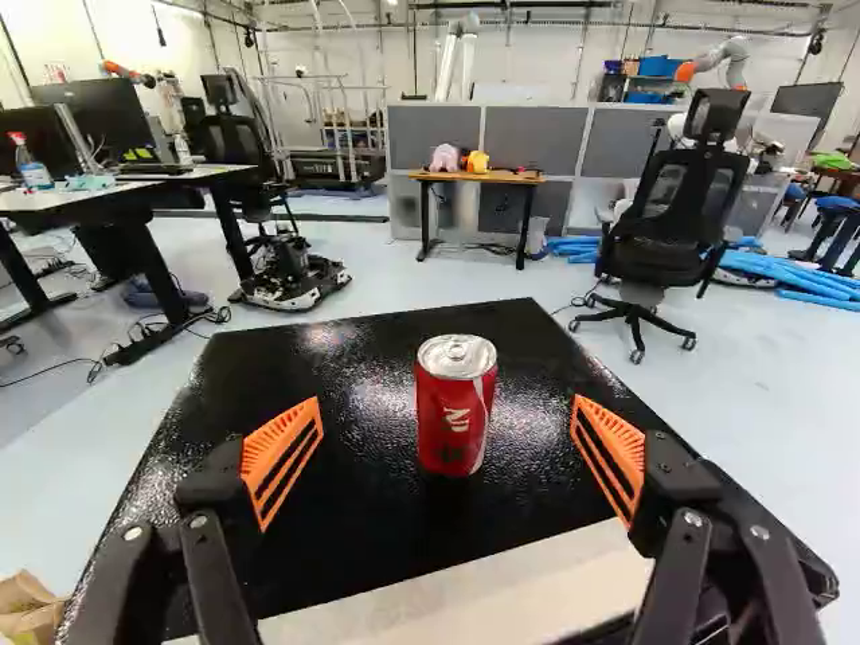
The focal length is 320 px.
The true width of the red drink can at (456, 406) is 0.054 metres.
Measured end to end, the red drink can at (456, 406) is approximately 0.112 metres.
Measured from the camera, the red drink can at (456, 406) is 0.211 metres away.
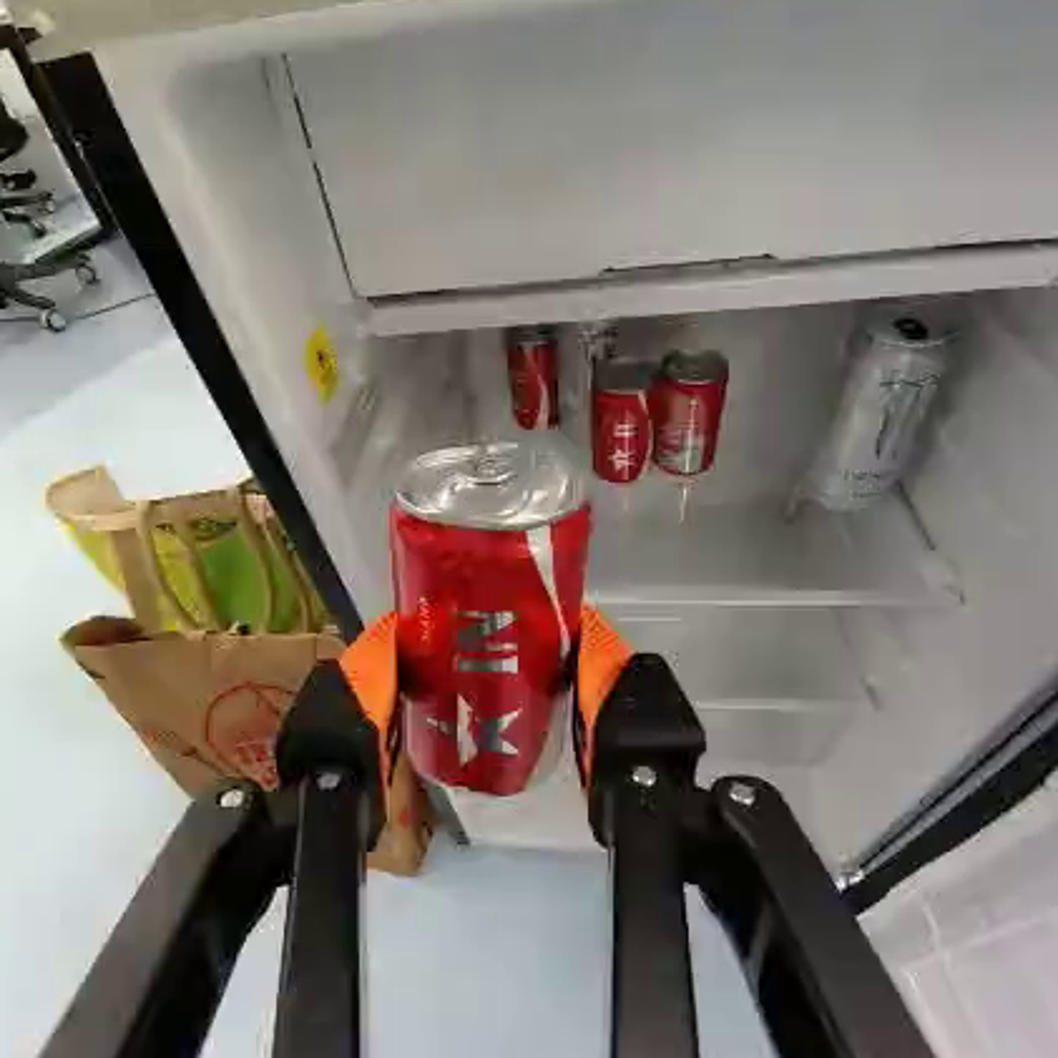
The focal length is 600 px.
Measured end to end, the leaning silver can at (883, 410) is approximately 0.155 metres.
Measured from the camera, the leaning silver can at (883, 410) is 0.434 metres away.
